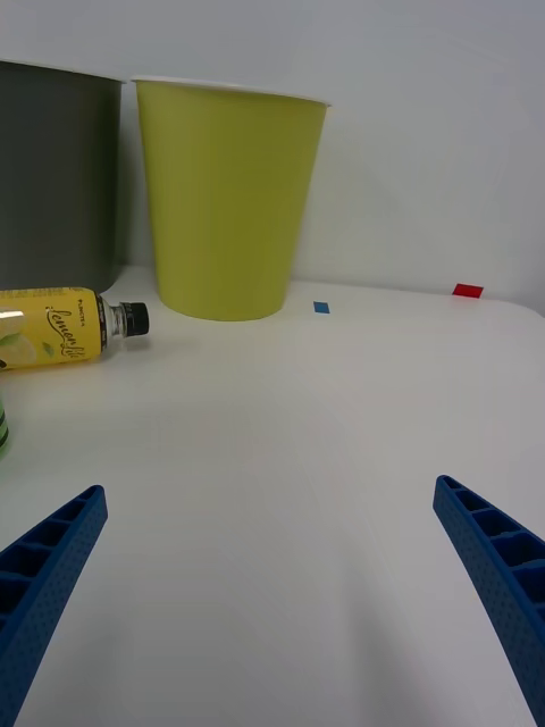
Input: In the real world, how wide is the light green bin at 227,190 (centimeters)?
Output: 16.8
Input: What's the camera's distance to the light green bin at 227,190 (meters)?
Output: 0.432
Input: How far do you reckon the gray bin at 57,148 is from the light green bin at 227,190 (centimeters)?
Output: 16.8
